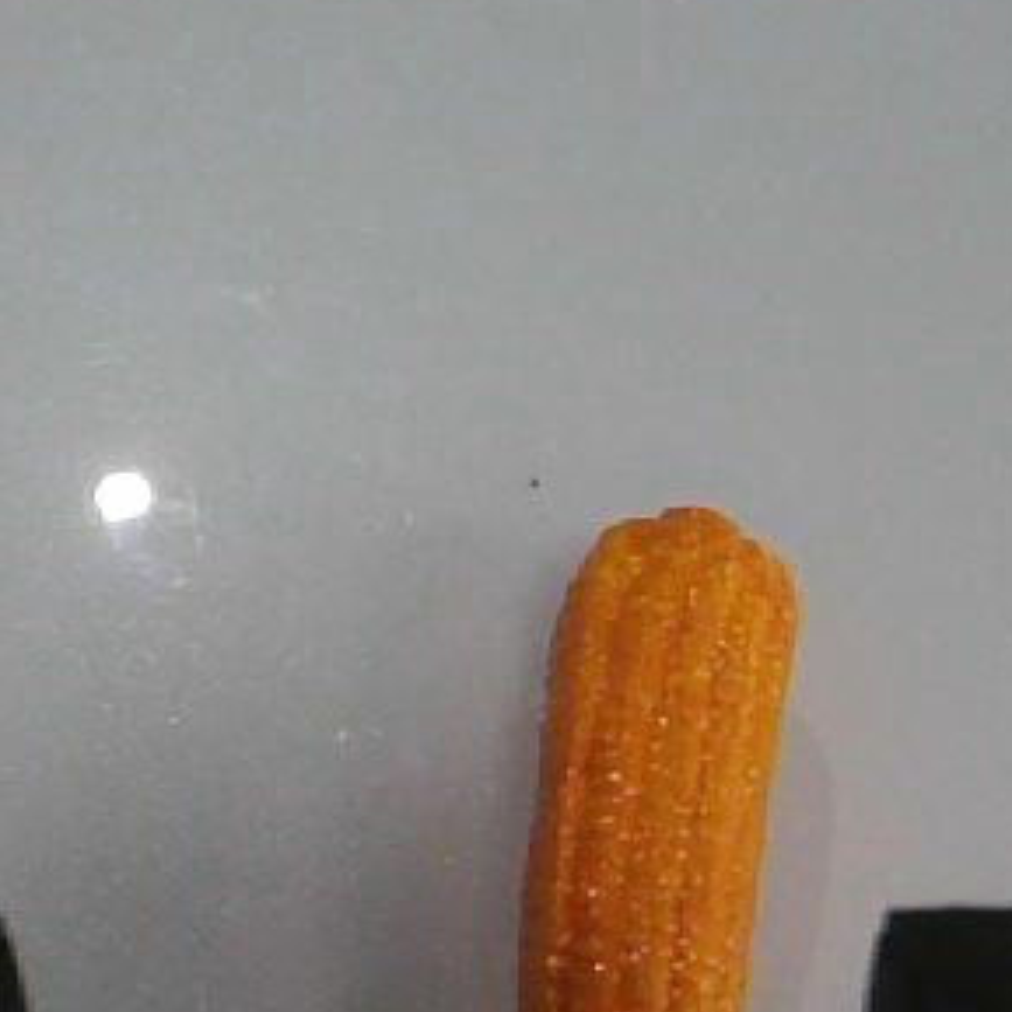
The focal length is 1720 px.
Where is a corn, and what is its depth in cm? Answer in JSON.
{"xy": [677, 628], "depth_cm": 31.8}
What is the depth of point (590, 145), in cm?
42.9
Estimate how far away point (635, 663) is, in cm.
31.6
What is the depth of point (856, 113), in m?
0.432
